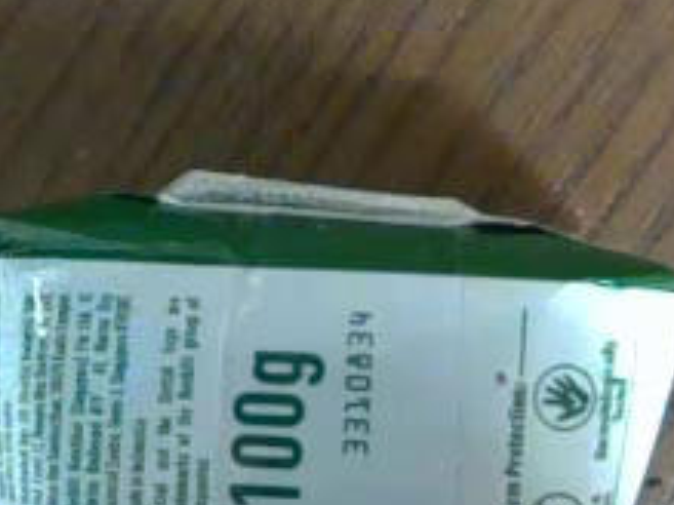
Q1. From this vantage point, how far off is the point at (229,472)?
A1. 6.6 centimetres

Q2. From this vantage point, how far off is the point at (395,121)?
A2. 10.0 centimetres

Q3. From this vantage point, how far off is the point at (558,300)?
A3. 6.6 centimetres

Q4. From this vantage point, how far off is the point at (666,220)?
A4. 9.8 centimetres

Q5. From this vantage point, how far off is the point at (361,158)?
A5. 10.0 centimetres

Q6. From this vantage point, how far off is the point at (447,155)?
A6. 10.0 centimetres

